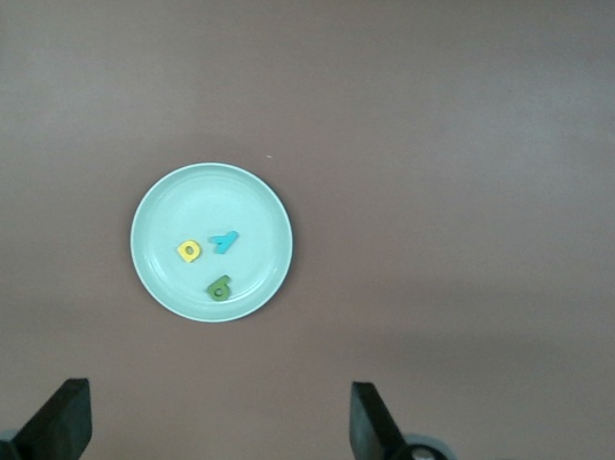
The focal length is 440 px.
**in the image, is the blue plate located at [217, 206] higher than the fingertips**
Yes.

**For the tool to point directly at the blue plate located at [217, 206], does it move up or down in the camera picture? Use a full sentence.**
In the wrist camera image, pointing straight at the blue plate requires the gripper to move up.

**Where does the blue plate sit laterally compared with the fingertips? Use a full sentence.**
Measured sideways from the fingers, the position of the blue plate is 3.1 centimeters left.

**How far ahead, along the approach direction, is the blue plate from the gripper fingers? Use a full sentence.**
Along the gripper's pointing direction, the blue plate lies ahead of the fingertips by 40.0 centimeters.

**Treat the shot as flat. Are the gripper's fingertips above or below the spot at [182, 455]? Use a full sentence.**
The gripper's fingertips appear above the spot at [182, 455] in the shot.

